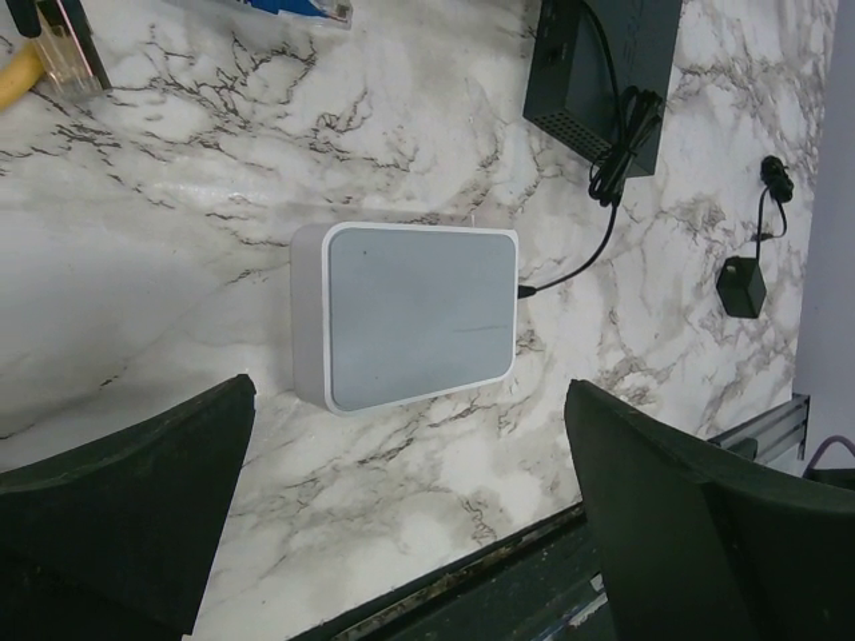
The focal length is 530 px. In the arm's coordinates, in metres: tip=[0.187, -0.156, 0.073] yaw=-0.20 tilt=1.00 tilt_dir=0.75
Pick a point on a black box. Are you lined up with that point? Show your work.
Black box: at (568, 96)
Where the gripper would land if lowered vertically: (330, 370)
Gap right in the picture ≈ 0.132 m
Gap up in the picture ≈ 0.115 m
Picture right, in the arm's axes = (cos(yaw), sin(yaw)) = (cos(-0.20), sin(-0.20)) = (0.980, -0.199)
Picture up, in the arm's axes = (-sin(yaw), cos(yaw)) = (0.199, 0.980)
Move = gap right × picture right + gap up × picture up = 0.132 × (0.980, -0.199) + 0.115 × (0.199, 0.980) = (0.152, 0.086) m
New position = tip + move = (0.187, -0.156) + (0.152, 0.086) = (0.339, -0.070) m
Distance to move = √(0.152² + 0.086²) = 0.175 m
Lined up (within 0.02 m)? 0.175 ≥ 0.02, so no
